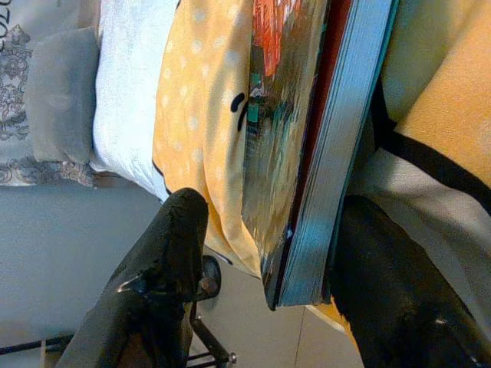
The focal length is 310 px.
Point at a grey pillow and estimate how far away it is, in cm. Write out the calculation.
Position in the image: (60, 87)
Opposite edges: (56, 160), (64, 31)
Span in pixels = √((64 - 56)² + (160 - 31)²) = 129 px
True span ≈ 37.5 cm
Distance from the camera = focal length × true span / span in pixels = 310 × 37.5 / 129 = 90.1 cm
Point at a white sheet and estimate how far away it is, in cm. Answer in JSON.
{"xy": [133, 27], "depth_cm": 60.5}
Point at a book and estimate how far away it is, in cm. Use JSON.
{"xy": [317, 51], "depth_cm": 7.7}
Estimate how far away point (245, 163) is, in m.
0.218
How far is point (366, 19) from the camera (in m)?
0.072
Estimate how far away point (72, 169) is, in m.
1.053
